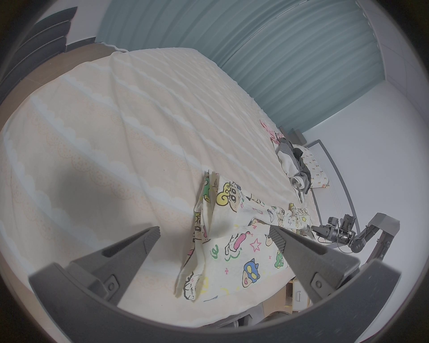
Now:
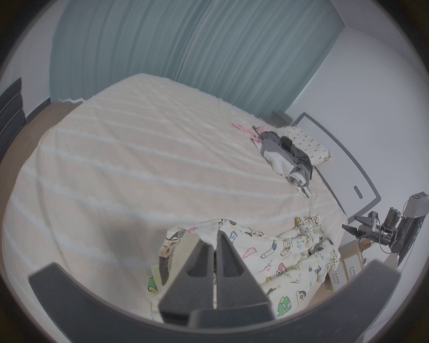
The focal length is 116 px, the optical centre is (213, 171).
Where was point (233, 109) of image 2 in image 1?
[261, 111]
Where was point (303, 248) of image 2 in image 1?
[293, 226]
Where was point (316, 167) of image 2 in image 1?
[312, 189]
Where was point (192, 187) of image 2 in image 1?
[234, 141]
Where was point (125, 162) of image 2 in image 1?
[193, 103]
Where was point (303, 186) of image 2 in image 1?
[300, 190]
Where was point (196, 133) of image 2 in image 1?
[237, 112]
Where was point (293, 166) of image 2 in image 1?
[298, 171]
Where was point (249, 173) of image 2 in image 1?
[266, 157]
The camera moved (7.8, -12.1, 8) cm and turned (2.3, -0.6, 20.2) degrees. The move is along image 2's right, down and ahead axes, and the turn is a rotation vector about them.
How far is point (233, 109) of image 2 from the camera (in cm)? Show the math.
Match in image 1: (261, 111)
Lens distortion: too large to triangulate
Depth ≈ 93.9 cm
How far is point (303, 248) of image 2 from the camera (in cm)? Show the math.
Match in image 1: (293, 226)
Lens distortion: too large to triangulate
Depth ≈ 22.0 cm
